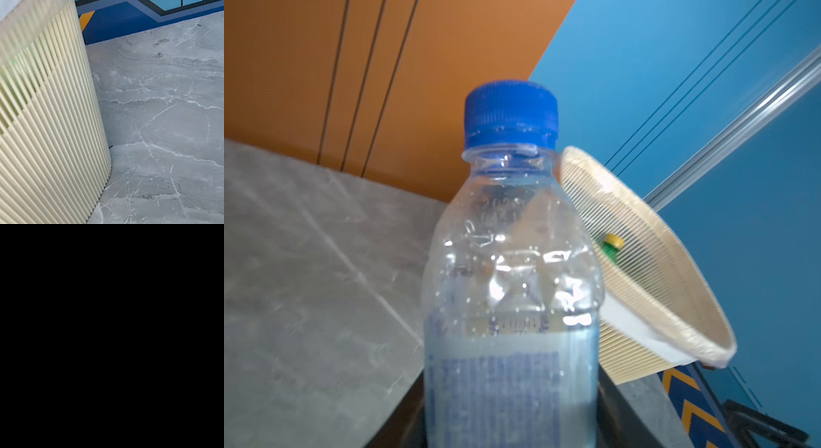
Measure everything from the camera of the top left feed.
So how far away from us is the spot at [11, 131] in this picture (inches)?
about 7.4 inches
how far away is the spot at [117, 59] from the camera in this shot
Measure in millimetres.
about 534 millimetres
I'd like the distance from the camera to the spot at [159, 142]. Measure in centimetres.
about 39.6 centimetres
